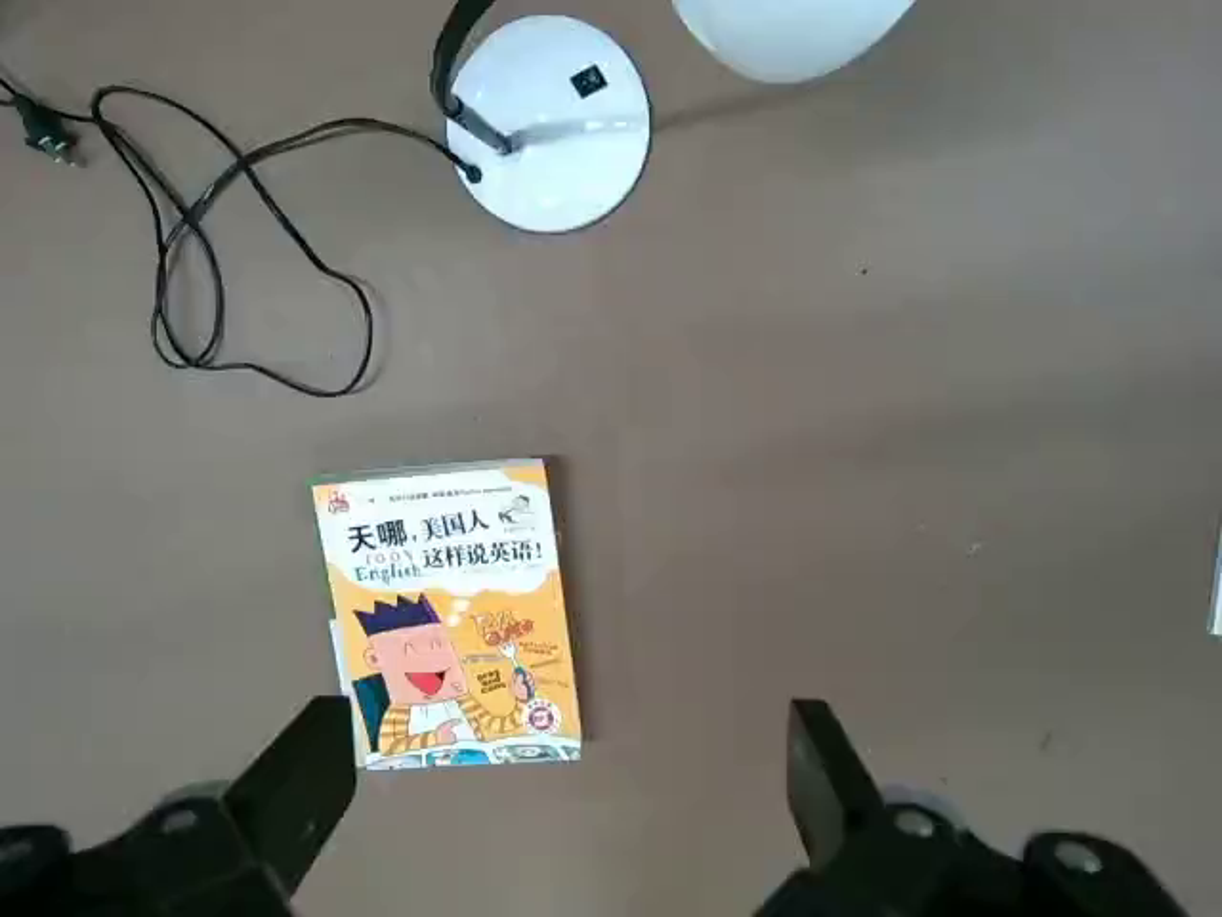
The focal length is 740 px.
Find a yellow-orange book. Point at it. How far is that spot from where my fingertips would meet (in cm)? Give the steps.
Where the fingertips would meet: at (575, 709), depth ≈ 15.6 cm
Yellow-orange book: at (443, 564), depth ≈ 55.9 cm
Forward = object depth - fingertip depth = 55.9 - 15.6 = 40.3 cm
Right of the fingertips ≈ -12.0 cm
Down from the fingertips ≈ 2.1 cm
Straight-line distance = sqrt(forward^2 + right^2 + down^2) = sqrt(40.3^2 + (-12.0)^2 + 2.1^2) = 42.1 cm
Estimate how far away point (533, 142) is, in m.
0.516
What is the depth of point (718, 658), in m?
0.586
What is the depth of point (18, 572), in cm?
60.0
